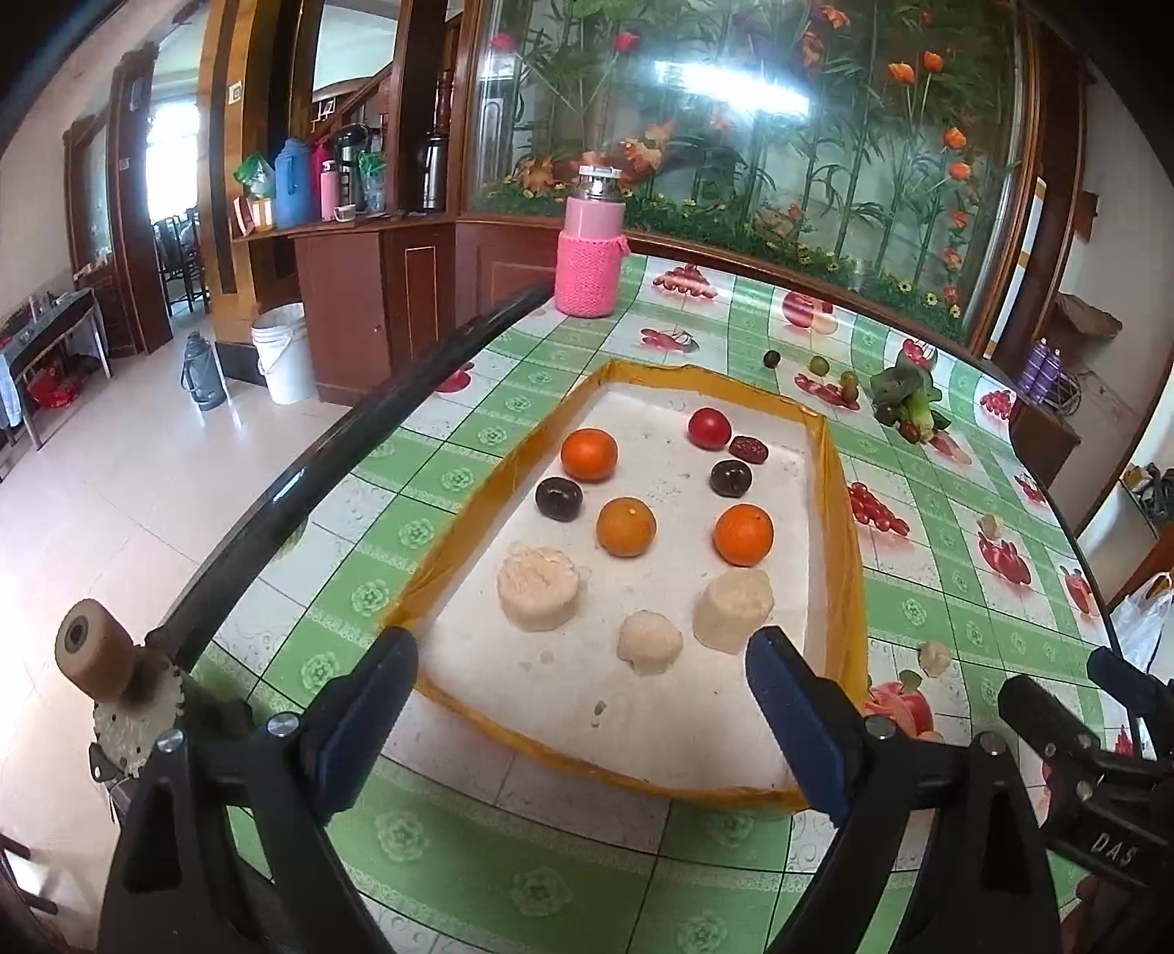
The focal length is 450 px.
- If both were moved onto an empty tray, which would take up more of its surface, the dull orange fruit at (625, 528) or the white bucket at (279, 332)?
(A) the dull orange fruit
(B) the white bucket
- B
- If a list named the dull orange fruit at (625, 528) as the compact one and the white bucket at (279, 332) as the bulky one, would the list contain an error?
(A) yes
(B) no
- B
